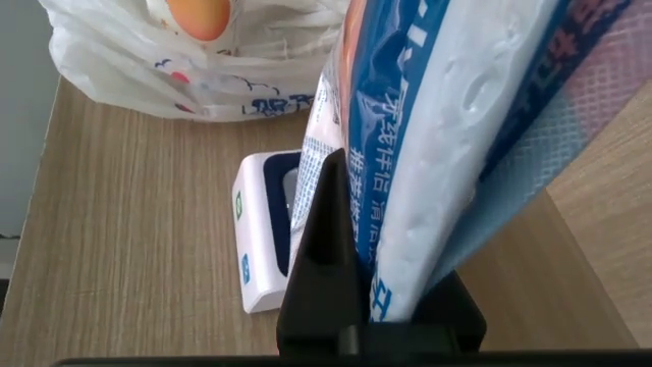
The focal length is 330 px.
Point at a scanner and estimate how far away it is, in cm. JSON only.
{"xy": [267, 240], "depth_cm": 19.6}
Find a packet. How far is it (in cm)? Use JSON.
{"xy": [438, 153], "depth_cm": 5.0}
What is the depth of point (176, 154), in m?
0.263
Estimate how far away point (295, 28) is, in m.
0.387
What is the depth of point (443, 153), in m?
0.049
